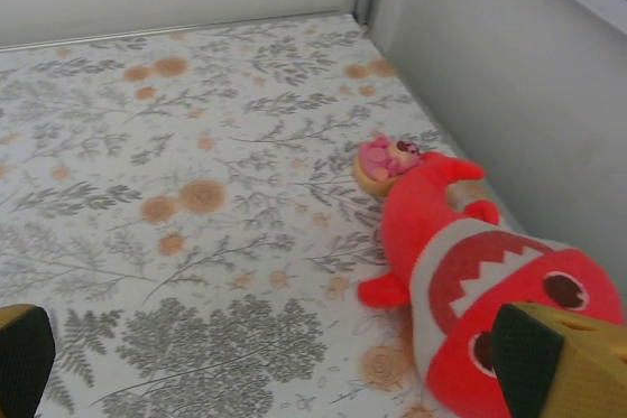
Horizontally, the red shark plush @ (470, 279) is offset from the gripper to the right.
In the pointing direction, the distance still to close between the jaws and the red shark plush @ (470, 279) is 14 cm.
